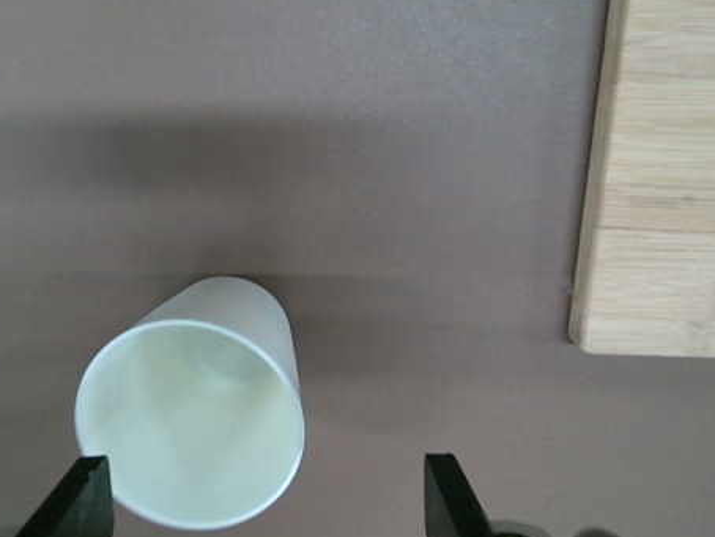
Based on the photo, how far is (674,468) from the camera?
30.3cm

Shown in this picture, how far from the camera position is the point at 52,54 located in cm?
23.6

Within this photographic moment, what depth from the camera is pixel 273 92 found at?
245 millimetres

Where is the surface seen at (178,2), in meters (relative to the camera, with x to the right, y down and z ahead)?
(-0.071, -0.106, 0.233)

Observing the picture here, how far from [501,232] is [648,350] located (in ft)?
0.258

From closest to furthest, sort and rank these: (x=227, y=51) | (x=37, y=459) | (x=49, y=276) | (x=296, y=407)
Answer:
(x=296, y=407)
(x=227, y=51)
(x=49, y=276)
(x=37, y=459)

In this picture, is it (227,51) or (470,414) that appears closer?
(227,51)

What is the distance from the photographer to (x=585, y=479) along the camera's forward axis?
0.303 m

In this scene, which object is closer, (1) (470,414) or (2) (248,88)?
(2) (248,88)

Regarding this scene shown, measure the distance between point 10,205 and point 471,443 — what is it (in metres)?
0.236

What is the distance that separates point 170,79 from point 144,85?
12 millimetres

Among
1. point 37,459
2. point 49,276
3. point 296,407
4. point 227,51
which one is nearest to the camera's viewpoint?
point 296,407

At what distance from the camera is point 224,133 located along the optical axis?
9.80 inches

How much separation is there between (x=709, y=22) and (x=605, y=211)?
0.257ft

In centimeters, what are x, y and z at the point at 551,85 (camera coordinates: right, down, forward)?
(7.8, -7.4, 25.0)

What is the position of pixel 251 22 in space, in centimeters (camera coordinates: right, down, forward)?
(-4.3, -9.8, 23.7)

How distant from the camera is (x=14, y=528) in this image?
0.293m

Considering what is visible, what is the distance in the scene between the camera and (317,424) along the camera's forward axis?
289 mm

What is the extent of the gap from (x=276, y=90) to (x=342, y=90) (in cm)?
2.7

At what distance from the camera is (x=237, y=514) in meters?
0.210

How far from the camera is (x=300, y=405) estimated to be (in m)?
0.194

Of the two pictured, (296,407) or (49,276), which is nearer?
(296,407)

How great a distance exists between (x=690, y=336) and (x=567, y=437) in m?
0.071
